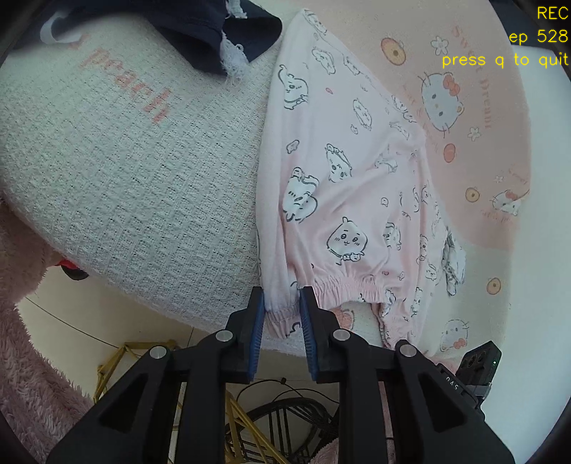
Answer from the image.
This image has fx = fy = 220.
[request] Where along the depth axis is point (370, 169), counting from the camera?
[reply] 21.9 centimeters
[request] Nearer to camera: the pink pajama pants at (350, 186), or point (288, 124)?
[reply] point (288, 124)
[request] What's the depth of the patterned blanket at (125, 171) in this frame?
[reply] 9.9 centimeters
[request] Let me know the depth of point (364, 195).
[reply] 20.5 centimeters
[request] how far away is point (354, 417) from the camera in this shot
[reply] 3.9 centimeters
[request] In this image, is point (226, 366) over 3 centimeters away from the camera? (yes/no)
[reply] yes
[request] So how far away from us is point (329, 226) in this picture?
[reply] 17.2 centimeters
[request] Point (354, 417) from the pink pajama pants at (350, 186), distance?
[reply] 17.9 centimeters
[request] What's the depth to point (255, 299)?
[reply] 10.6 centimeters
